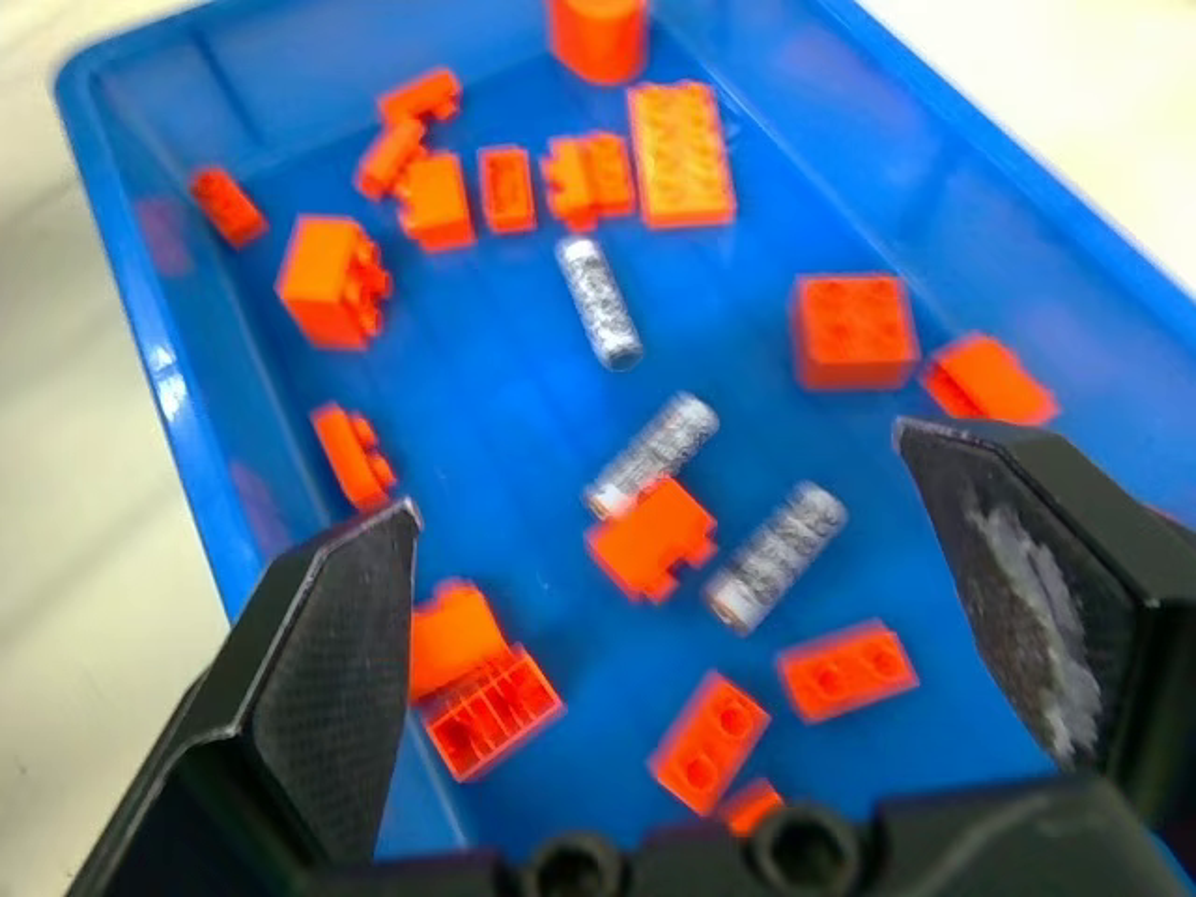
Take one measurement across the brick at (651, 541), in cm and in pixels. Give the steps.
Real span ~ 3.1 cm
Edges: (611, 580), (696, 500)
Span in pixels = sqrt((696 - 611)**2 + (580 - 500)**2) = 117 px
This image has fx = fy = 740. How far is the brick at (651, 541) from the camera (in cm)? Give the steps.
Distance from the camera = focal length * real span / span in pixels = 740 * 3.1 / 117 = 19.6 cm
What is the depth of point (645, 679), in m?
0.194
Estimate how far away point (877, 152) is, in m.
0.225
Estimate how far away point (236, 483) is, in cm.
16.6
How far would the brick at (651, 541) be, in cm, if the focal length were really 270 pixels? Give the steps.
Distance from the camera = focal length * real span / span in pixels = 270 * 3.1 / 117 = 7.2 cm
